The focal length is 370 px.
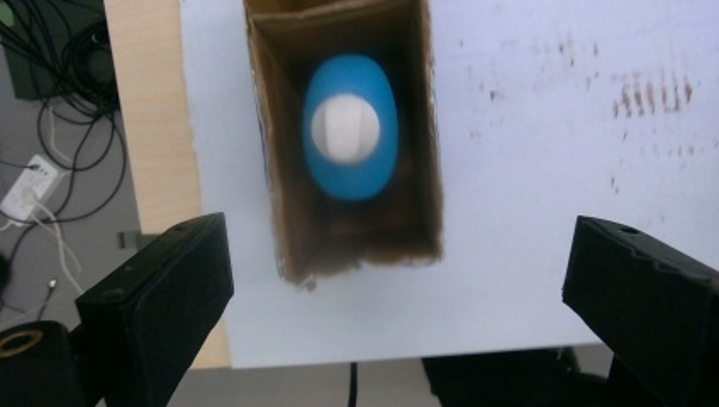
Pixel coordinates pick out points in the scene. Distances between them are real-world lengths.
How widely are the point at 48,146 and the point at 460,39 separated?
1247 mm

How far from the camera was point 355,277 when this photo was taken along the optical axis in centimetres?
38.2

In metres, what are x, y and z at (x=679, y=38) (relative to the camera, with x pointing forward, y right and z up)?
(0.341, 0.297, 0.155)

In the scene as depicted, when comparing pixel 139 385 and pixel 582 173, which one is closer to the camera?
pixel 139 385

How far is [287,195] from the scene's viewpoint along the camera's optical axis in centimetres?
22.8

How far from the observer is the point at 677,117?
34.7cm

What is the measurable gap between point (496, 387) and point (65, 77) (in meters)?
1.268

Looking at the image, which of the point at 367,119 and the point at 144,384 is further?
the point at 367,119

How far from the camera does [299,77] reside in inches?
11.79

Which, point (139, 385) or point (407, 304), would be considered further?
point (407, 304)

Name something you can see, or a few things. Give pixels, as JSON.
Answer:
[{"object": "box", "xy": [358, 233]}]

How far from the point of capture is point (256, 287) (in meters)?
0.389

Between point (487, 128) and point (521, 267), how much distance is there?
5.63 inches

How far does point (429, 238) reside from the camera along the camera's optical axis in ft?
0.787

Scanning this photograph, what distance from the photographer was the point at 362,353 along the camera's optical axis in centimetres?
38.8

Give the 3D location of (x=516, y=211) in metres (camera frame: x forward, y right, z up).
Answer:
(0.364, 0.155, -0.007)

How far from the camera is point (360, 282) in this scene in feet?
1.252

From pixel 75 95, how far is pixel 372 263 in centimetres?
121.5
